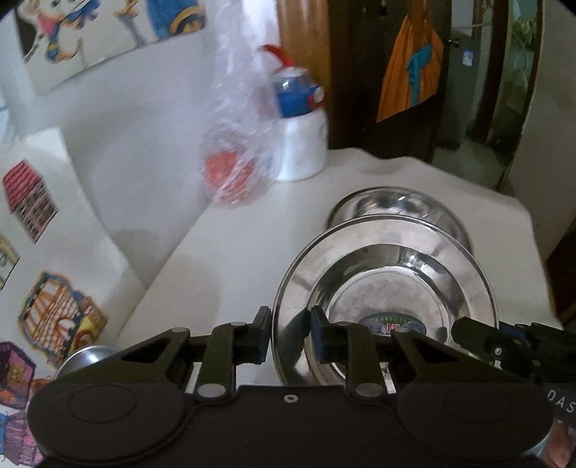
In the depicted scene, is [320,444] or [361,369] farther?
[361,369]

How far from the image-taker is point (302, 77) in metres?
0.291

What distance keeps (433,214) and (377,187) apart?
0.249 ft

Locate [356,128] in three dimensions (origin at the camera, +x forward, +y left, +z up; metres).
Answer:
(0.620, -0.169, 0.300)

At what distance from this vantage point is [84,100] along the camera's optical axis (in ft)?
0.506

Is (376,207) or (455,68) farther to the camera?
(455,68)

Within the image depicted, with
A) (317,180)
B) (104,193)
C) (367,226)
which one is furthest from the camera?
(317,180)

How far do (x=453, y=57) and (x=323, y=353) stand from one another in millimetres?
1799

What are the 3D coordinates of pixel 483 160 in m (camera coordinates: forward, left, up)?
(1.512, -1.404, 0.630)

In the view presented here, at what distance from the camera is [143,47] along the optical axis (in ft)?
0.615

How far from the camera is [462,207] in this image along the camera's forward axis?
320mm

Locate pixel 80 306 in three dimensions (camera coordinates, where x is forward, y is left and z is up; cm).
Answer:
(19.5, 20.1, -5.7)

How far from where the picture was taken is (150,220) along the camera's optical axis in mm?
277

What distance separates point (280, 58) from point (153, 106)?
0.638 feet

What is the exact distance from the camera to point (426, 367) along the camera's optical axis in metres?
0.065

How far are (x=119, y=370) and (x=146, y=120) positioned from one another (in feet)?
0.860

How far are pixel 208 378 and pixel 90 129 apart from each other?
0.776 ft

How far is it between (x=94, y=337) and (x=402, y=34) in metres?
0.922

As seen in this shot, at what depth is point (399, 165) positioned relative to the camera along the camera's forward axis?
38.6 cm

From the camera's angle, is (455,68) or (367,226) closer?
(367,226)

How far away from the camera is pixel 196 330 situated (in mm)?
246

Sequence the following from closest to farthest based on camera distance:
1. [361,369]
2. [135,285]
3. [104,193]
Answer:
[361,369] < [104,193] < [135,285]

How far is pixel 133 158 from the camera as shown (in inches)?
9.13
